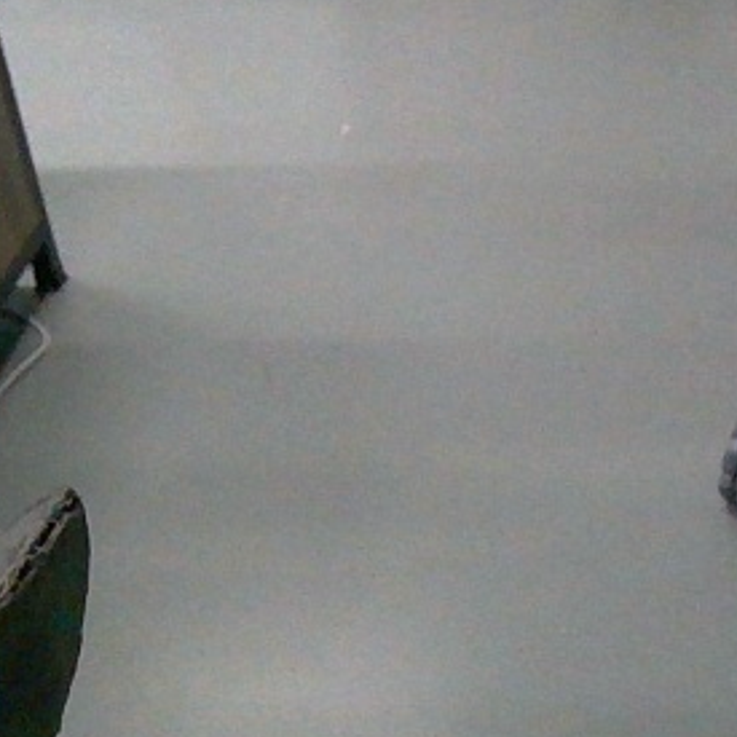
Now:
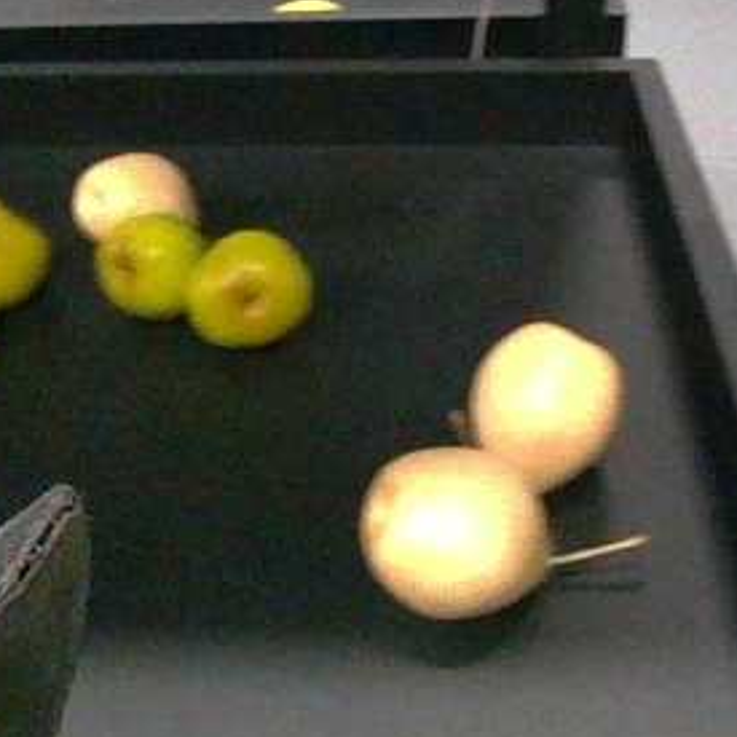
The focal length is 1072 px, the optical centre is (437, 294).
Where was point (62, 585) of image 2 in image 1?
on the gripper
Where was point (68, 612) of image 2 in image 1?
on the gripper
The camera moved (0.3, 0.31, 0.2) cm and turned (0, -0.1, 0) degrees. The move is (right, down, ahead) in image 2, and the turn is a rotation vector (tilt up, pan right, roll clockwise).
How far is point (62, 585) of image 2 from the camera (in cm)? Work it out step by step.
Match in image 1: it moves with the camera, so can't triangulate
Depth ~ 9.2 cm
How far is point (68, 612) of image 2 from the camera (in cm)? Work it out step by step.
Match in image 1: it moves with the camera, so can't triangulate
Depth ~ 9.4 cm
